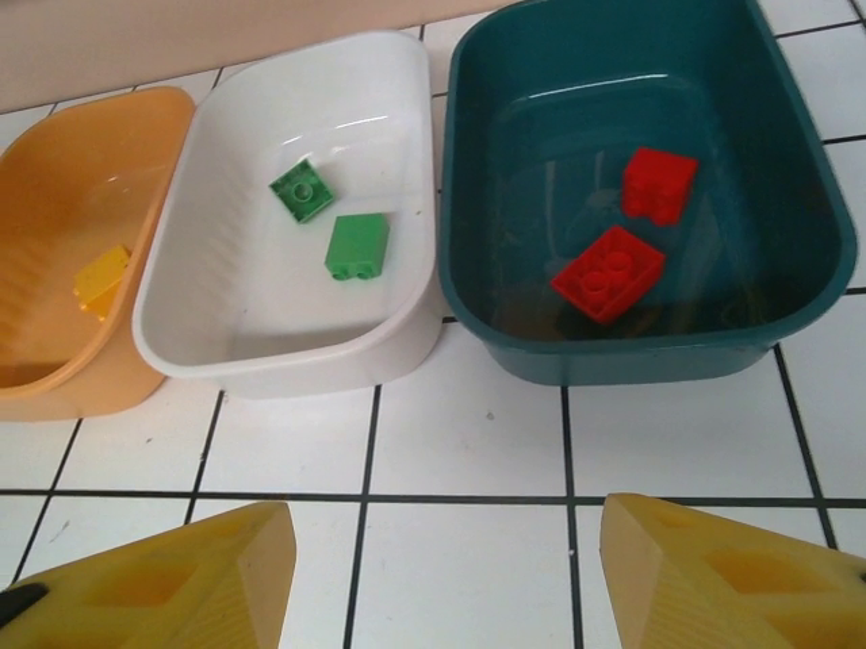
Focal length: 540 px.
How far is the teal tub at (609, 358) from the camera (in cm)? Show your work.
Real size ≈ 16.5 cm
Edge pixels: (443, 193), (840, 193)
Size in the image = 840 - 443 = 397 px
Depth = focal length * real size / size in the image = 540 * 16.5 / 397 = 22.4 cm
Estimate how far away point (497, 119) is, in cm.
36.2
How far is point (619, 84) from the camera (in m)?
0.352
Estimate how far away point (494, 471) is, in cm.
25.6
